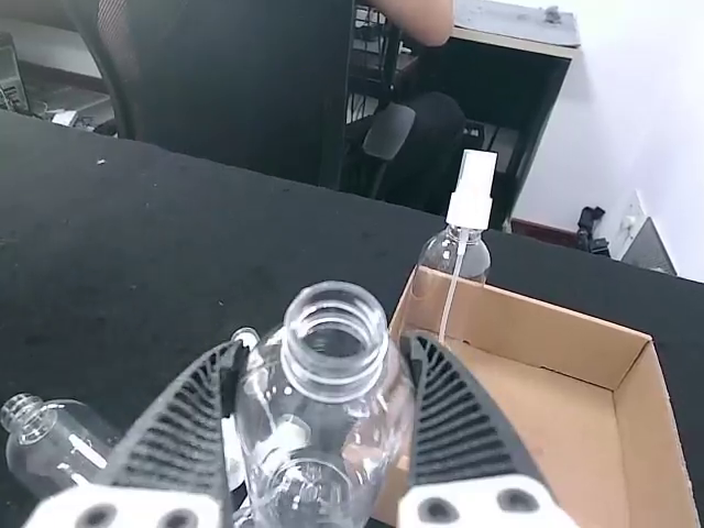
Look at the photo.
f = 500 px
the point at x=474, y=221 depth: 266mm.
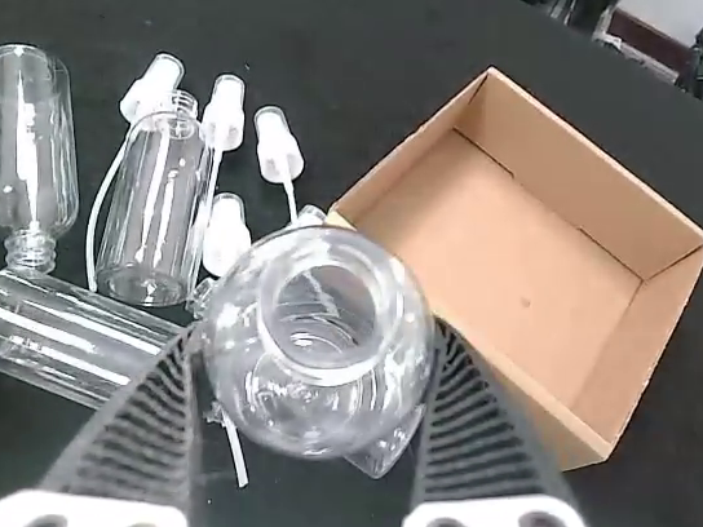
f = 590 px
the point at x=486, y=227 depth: 339mm.
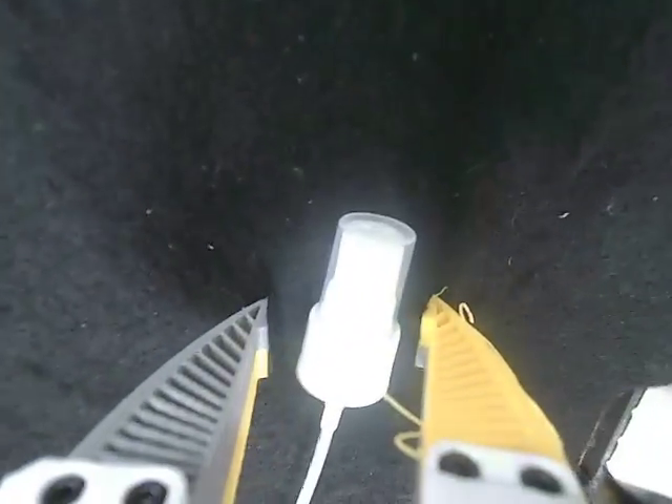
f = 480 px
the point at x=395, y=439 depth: 156mm.
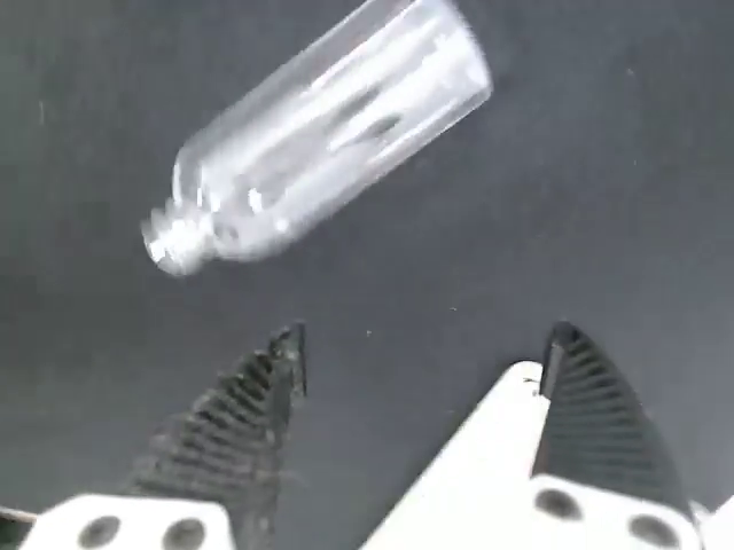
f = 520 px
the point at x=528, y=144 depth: 188mm.
